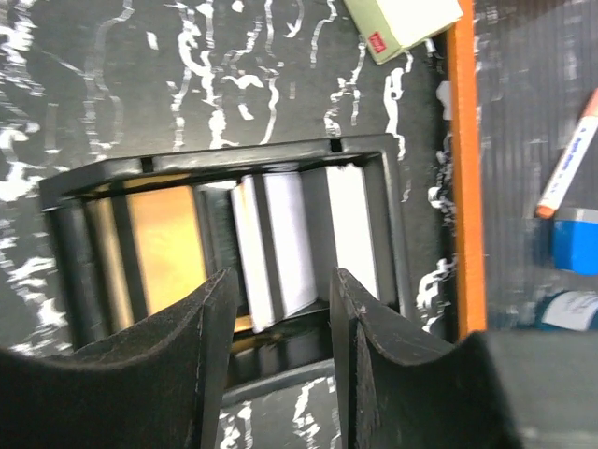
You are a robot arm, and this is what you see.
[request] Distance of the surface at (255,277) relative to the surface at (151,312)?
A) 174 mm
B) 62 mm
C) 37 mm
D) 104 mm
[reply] B) 62 mm
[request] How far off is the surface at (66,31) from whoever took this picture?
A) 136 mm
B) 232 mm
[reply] B) 232 mm
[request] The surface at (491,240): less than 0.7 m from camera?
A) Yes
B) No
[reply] A) Yes
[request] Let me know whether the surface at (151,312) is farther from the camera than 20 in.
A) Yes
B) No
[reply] B) No
